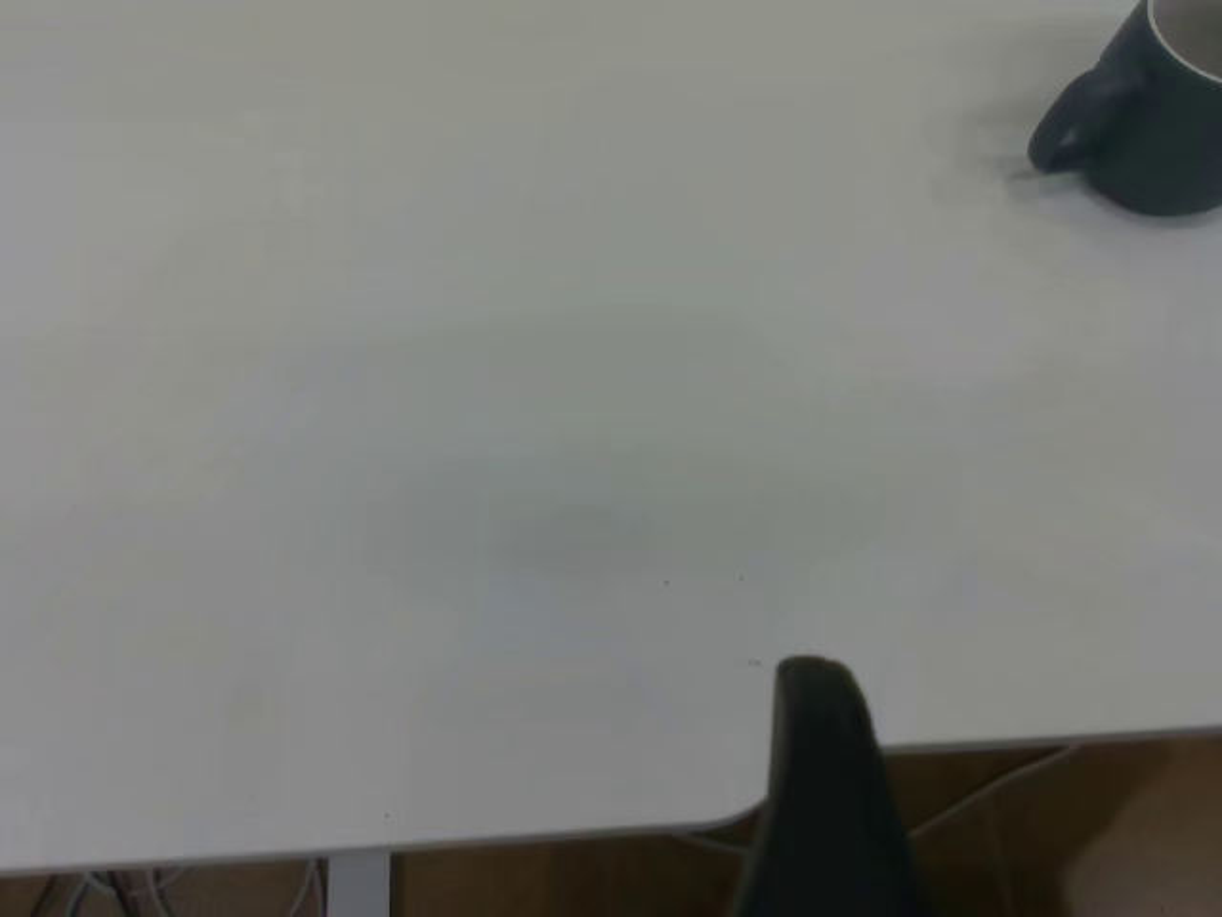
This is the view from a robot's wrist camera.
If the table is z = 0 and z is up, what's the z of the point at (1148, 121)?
Its height is 5.8 cm.

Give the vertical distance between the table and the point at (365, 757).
It's 0.0 cm up.

